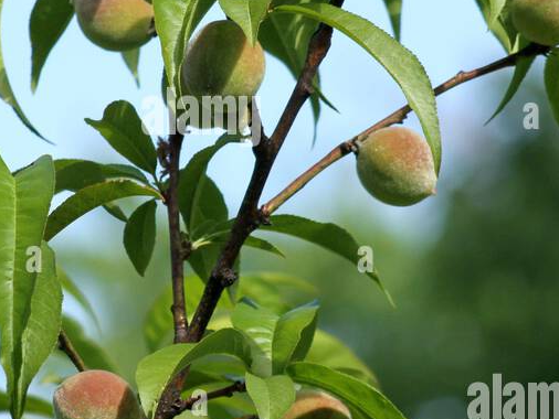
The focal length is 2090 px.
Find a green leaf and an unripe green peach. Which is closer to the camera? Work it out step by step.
Green leaf: at (19, 266), depth ≈ 81.1 cm
Unripe green peach: at (397, 165), depth ≈ 92.9 cm
Depths: 81.1 < 92.9
Closer: green leaf
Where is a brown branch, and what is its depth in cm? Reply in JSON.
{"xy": [262, 147], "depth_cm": 89.9}
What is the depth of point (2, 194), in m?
0.83
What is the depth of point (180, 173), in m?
0.96
